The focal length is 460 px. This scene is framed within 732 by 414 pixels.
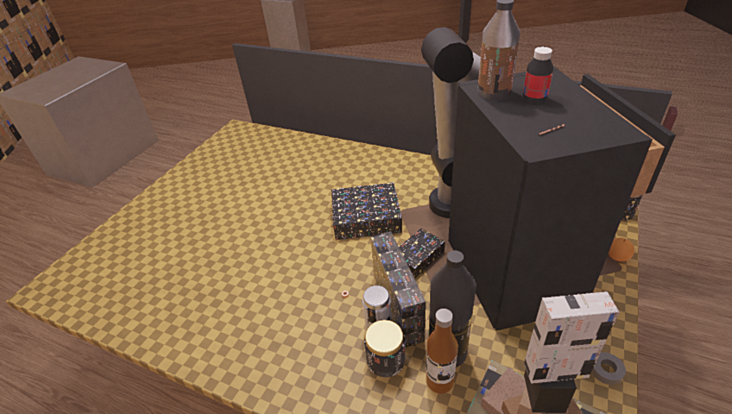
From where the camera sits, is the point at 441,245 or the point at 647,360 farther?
the point at 647,360

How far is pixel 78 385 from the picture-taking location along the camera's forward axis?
5.881ft

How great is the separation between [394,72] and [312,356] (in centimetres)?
103.8

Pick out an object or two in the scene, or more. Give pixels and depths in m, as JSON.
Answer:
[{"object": "box", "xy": [421, 250], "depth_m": 1.233}, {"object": "bottle", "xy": [499, 53], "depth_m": 0.873}]

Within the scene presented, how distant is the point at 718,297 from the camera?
1894mm

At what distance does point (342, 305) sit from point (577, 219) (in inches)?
23.18

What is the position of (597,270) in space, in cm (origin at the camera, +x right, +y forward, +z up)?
(50.9, 100.7, -13.9)

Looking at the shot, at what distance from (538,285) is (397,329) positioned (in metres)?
0.320

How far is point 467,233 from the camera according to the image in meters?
1.133

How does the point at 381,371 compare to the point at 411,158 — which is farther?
the point at 411,158

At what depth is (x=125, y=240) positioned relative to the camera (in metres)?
1.409

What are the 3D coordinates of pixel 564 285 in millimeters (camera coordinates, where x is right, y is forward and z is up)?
(438, 1014, -173)

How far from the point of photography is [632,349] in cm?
101.5

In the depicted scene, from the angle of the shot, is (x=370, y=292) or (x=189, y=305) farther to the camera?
(x=189, y=305)

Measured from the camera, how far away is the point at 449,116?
3.870 feet

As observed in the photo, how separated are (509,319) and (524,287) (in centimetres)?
10.9

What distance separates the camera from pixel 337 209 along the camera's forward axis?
135.9 centimetres

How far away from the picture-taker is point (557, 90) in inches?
37.47
